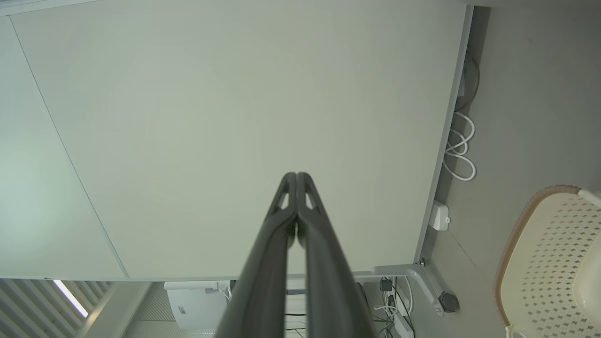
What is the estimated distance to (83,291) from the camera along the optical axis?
2.080m

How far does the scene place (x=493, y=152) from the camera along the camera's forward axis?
0.582m

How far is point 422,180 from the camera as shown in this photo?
73.6cm

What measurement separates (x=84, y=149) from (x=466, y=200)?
3.753ft

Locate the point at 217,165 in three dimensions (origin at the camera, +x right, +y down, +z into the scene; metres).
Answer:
(-0.244, -0.015, 0.694)

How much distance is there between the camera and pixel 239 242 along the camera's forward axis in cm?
84.0

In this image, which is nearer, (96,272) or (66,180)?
(66,180)

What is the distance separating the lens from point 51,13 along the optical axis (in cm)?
50.4

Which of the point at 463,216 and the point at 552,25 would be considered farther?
the point at 463,216

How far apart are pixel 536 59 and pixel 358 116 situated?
1.253 ft

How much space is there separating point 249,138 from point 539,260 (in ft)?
2.205

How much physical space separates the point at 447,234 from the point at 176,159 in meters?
0.922

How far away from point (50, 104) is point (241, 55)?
1.783 ft

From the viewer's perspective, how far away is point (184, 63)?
56.6cm

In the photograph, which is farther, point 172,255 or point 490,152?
point 172,255

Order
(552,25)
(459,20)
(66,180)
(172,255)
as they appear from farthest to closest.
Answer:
(172,255) → (66,180) → (459,20) → (552,25)

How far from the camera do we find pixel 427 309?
3.196ft

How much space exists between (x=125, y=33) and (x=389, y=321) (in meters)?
1.717

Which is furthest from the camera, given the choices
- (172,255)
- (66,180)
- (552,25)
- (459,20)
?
(172,255)

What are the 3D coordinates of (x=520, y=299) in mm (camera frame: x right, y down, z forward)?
(409, 238, 406)

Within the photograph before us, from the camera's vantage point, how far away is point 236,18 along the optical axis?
52.7 centimetres

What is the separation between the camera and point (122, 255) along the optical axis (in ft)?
2.815

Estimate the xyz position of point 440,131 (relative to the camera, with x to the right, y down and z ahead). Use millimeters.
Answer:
(407, -112, 660)
